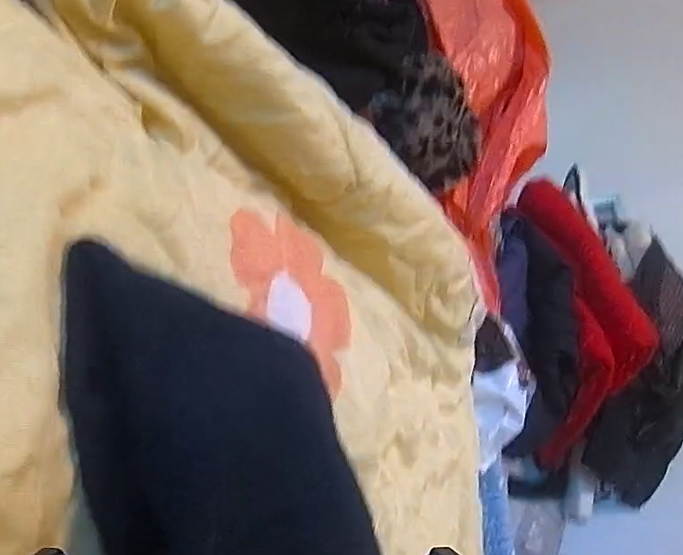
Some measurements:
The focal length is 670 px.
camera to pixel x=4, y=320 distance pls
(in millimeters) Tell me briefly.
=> 132 millimeters from the camera.
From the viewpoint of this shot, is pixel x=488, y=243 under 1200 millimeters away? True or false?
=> True
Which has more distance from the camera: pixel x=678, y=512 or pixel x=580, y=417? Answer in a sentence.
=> The farther one is pixel x=678, y=512.
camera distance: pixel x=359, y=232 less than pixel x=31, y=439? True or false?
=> False
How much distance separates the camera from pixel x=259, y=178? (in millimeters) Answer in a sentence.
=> Its depth is about 306 millimeters.
